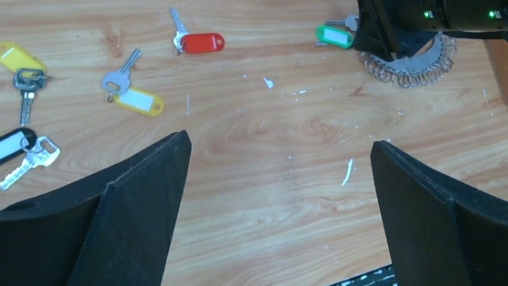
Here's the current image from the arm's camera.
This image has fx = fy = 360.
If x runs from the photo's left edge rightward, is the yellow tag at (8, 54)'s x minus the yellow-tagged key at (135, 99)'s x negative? yes
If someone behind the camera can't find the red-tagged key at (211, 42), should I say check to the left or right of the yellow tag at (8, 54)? right
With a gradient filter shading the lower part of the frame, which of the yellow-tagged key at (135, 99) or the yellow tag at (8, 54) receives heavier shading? the yellow-tagged key
